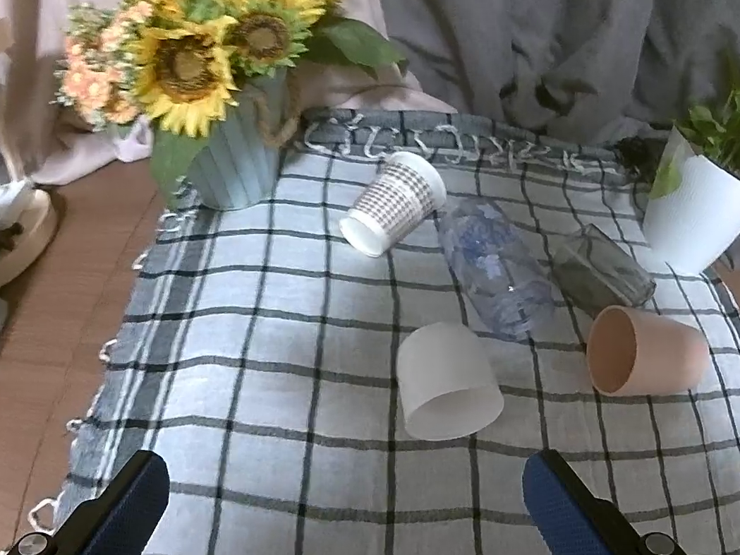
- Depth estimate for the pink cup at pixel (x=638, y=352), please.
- 27.3 centimetres.
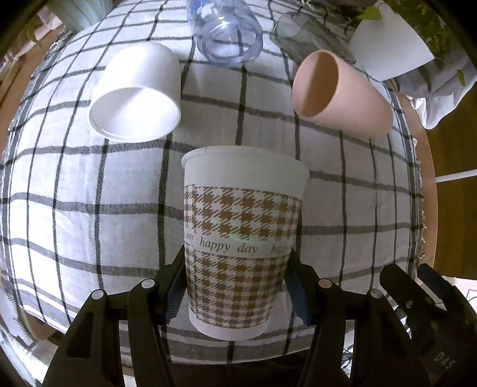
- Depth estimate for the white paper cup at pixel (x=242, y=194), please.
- 7.3 centimetres.
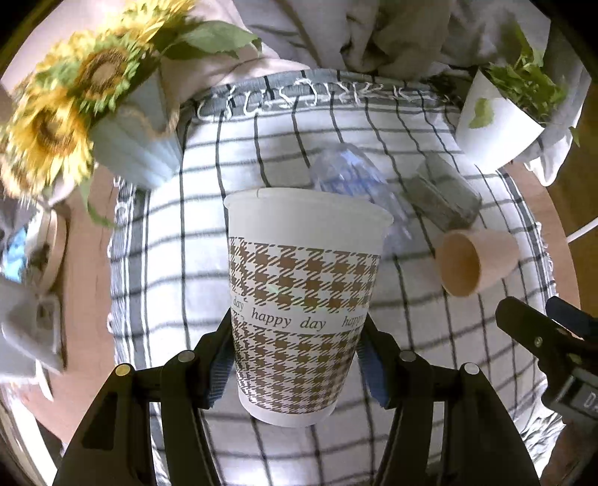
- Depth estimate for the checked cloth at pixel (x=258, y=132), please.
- 31.5 centimetres.
